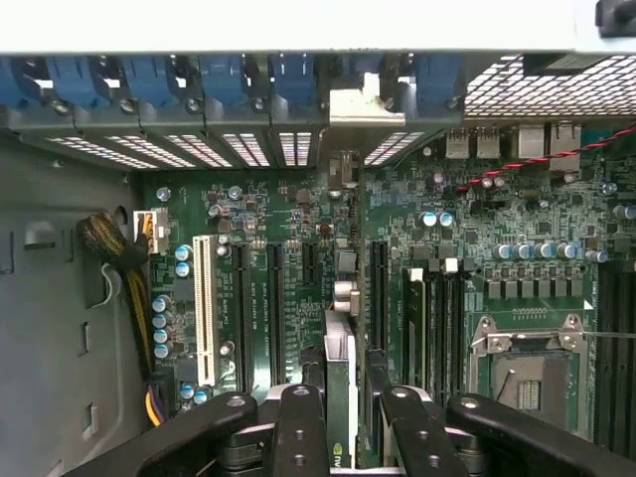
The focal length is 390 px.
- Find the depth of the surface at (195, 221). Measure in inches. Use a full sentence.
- The photo places the surface at (195, 221) at a depth of 9.0 inches.
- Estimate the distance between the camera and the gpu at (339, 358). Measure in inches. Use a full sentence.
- In camera coordinates, the gpu at (339, 358) has a depth of 5.4 inches.
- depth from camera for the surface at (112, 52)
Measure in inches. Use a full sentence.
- The z-distance from the camera to the surface at (112, 52) is 3.2 inches.
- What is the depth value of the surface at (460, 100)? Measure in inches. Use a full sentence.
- From where the picture was taken, the surface at (460, 100) is about 4.9 inches away.
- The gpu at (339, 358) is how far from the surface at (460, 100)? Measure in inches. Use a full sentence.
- The distance from the surface at (460, 100) to the gpu at (339, 358) is 3.7 inches.
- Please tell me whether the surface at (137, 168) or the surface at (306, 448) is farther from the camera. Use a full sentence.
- Looking at the surface at (137, 168) and the surface at (306, 448), the one further back is the surface at (137, 168).
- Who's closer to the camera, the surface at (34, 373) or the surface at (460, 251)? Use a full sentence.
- Comparing the surface at (34, 373) with the surface at (460, 251), the nearer to the camera is the surface at (34, 373).
